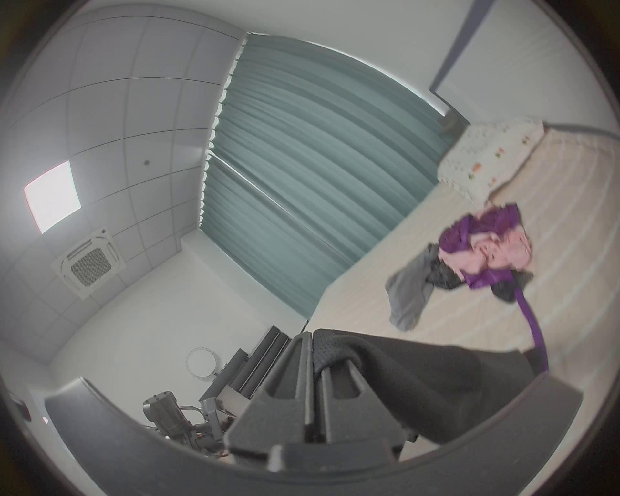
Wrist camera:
Which is farther out, pixel (353, 297) or pixel (330, 154)?
Pixel (330, 154)
Is pixel (205, 369) or pixel (257, 143) the nearer one?
Pixel (257, 143)
What distance is pixel (291, 232) from the camera at?
Roughly 2.12 metres
What's the camera depth reading for pixel (192, 354)?
Roughly 2.02 metres
Measure the straight-line distance from pixel (257, 143) to pixel (353, 297).
Roughly 1.88 metres
